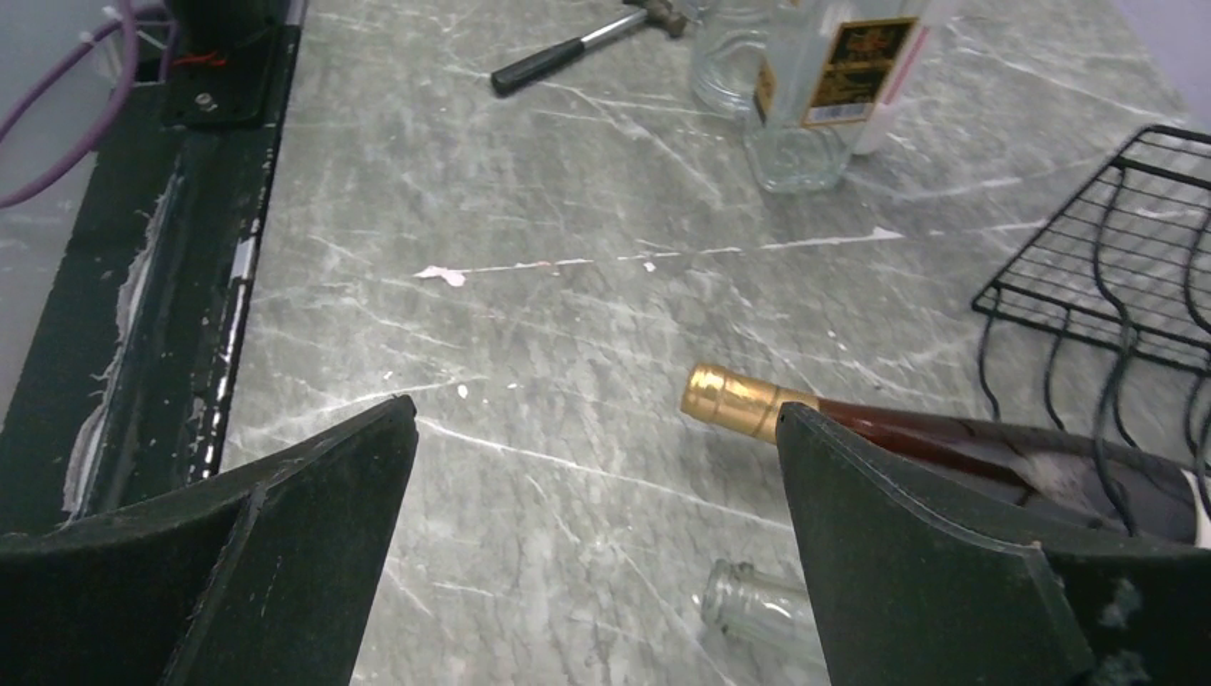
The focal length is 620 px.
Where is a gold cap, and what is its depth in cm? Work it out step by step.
Location: (733, 400)
Opposite edges: (740, 432), (757, 378)
Apparent span = √((757 − 740)² + (432 − 378)²) = 57 px
Real span ≈ 2.7 cm
Depth = focal length × real span / apparent span = 620 × 2.7 / 57 = 29.4 cm
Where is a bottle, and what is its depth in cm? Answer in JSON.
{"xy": [838, 39], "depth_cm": 32.5}
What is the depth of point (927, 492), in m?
0.09
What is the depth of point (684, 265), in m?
0.41
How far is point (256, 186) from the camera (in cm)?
43.1
